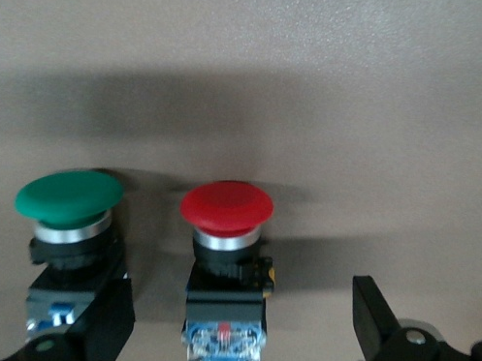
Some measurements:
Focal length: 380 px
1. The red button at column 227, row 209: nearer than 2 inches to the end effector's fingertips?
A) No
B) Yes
B
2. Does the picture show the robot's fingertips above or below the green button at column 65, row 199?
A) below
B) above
A
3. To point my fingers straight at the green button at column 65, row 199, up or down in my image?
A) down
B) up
B
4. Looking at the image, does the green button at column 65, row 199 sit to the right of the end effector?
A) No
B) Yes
A
